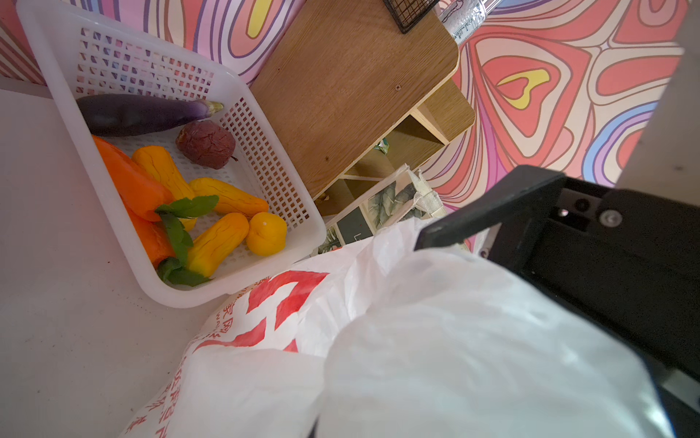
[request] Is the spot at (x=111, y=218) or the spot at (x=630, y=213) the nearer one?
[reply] the spot at (x=630, y=213)
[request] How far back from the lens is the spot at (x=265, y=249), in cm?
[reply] 38.6 centimeters
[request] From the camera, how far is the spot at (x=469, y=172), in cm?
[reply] 69.4 centimeters
